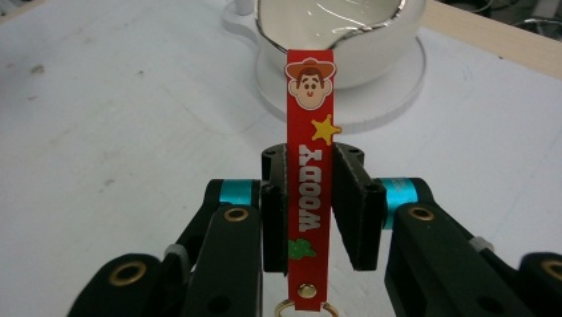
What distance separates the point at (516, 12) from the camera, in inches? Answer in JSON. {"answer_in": 50.1}
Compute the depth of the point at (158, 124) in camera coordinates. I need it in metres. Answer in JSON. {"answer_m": 0.290}
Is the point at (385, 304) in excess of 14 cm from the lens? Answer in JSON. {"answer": true}
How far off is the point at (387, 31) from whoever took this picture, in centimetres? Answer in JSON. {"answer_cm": 19.0}
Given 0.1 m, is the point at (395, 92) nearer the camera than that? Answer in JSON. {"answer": false}
